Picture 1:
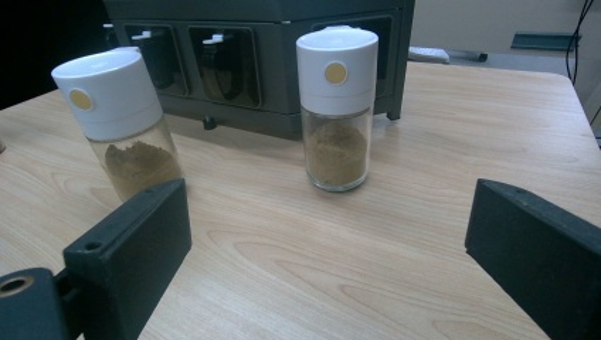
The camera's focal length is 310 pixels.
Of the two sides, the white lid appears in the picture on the left.
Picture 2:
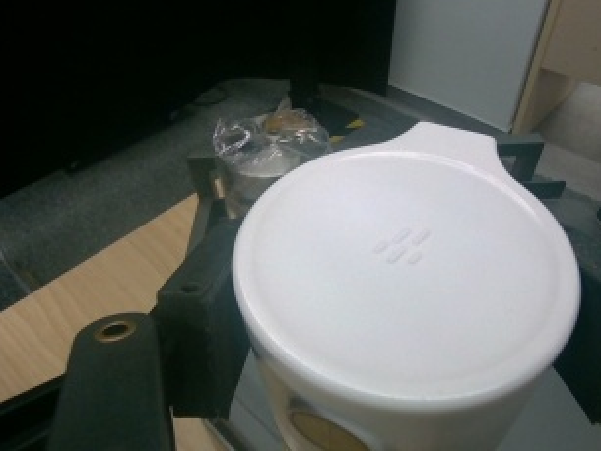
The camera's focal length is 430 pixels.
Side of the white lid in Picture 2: right.
